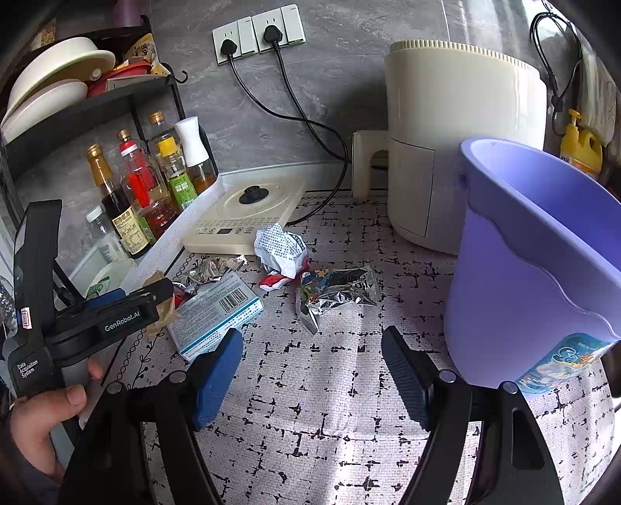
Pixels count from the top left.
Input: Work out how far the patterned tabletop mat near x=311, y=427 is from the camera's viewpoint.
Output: About 158 mm.
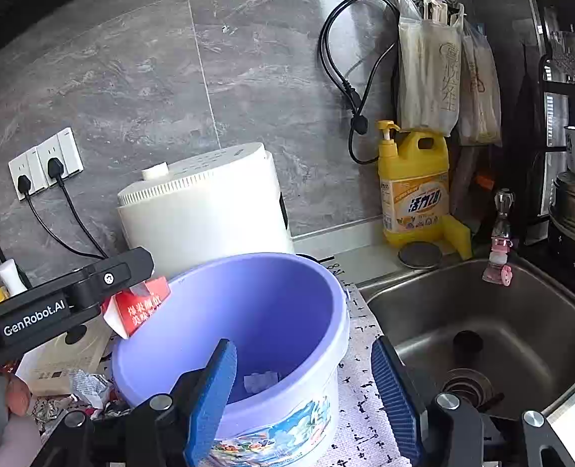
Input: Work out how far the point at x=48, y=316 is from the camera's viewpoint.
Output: About 83 mm.
